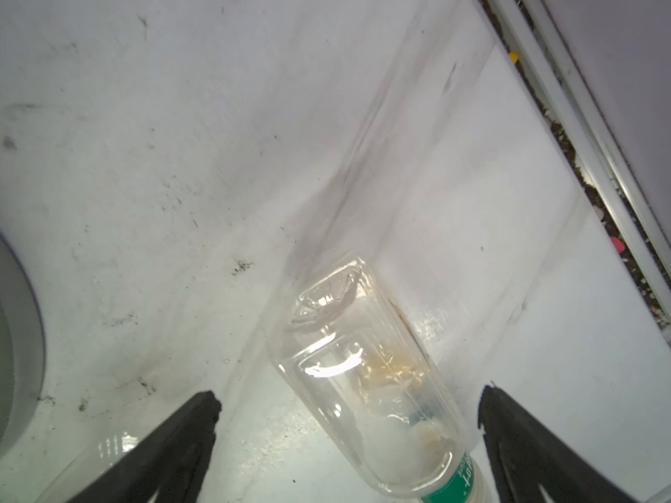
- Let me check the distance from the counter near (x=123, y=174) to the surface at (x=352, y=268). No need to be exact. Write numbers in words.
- six inches
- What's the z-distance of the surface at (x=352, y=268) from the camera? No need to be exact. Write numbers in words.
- seven inches
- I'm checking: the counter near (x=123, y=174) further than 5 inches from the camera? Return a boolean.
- true
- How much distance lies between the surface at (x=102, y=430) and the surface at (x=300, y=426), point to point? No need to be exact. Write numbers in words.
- five inches
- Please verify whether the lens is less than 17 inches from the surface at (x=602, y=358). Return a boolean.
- true
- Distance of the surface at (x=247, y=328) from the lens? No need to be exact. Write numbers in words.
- seven inches
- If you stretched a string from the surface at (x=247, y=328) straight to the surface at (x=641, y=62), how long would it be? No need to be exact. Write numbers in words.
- twelve inches
